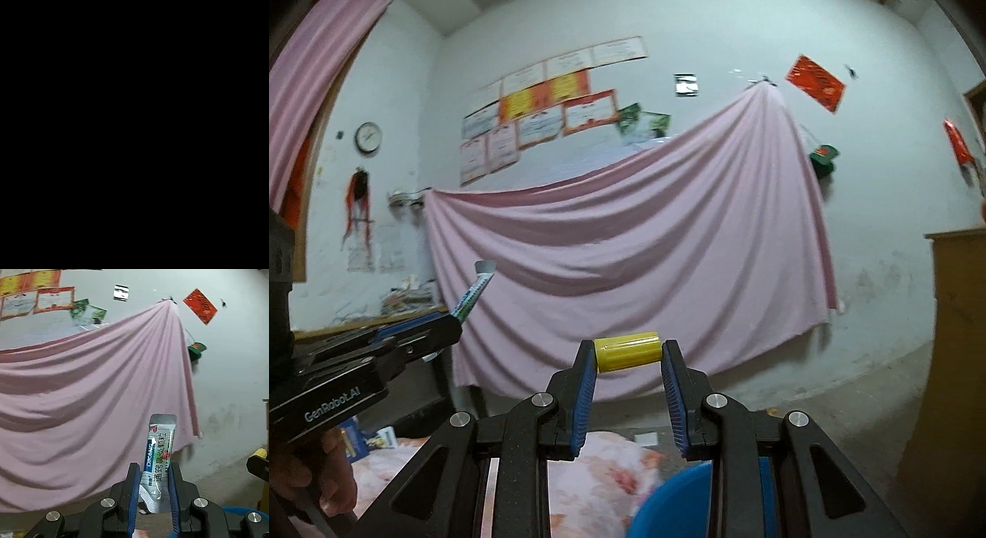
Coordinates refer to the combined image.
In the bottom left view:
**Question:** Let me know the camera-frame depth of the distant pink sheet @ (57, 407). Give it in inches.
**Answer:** The distant pink sheet @ (57, 407) sits about 37.2 in away.

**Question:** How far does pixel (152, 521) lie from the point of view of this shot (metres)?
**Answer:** Roughly 0.946 m.

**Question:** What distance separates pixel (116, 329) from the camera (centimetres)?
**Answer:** Pixel (116, 329) sits about 110.9 cm away.

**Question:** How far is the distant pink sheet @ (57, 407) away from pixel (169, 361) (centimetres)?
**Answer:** 78.4 cm

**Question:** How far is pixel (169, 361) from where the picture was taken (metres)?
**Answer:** Depth: 1.211 m.

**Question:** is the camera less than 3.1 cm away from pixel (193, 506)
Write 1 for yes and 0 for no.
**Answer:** 0

